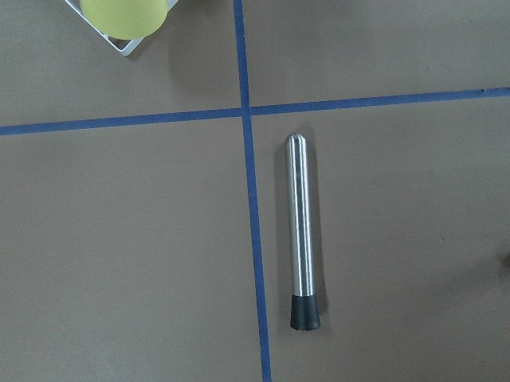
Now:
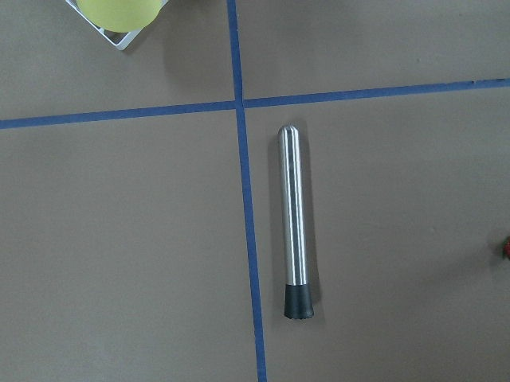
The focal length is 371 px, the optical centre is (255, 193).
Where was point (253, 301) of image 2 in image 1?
[258, 311]
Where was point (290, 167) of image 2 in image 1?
[297, 176]
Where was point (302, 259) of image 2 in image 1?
[309, 269]
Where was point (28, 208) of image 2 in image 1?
[31, 215]
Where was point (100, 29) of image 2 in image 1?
[105, 35]
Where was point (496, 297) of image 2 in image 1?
[504, 308]
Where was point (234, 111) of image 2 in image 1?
[241, 118]
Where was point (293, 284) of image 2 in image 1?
[300, 295]
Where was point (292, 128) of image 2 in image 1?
[300, 136]
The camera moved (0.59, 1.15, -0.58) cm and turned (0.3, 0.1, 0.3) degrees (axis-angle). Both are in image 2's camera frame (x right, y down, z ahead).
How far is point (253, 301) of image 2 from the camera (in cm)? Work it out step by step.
In image 1: (258, 311)
Lens distortion: small
Without the rotation = (258, 311) rotated by (-0.3, -0.1, -0.3) degrees = (258, 313)
Parallax in y = 313 - 301 = 12 px
Pixels from centre = 313 - 193 = 120 px
Depth = (focal length * move down - pixels from centre * move ahead) / parallax = (371 * 1.15 - 120 * (-0.58)) / 12 = (426.65 - (-69.6)) / 12 = 496.25 / 12 = 41.4 cm
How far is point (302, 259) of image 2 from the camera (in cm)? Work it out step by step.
In image 1: (309, 269)
Lens distortion: small
Without the rotation = (309, 269) rotated by (-0.3, -0.1, -0.3) degrees = (309, 271)
Parallax in y = 271 - 259 = 12 px
Pixels from centre = 271 - 193 = 78 px
Depth = (focal length * move down - pixels from centre * move ahead) / parallax = (371 * 1.15 - 78 * (-0.58)) / 12 = (426.65 - (-45.24)) / 12 = 471.89 / 12 = 39.3 cm
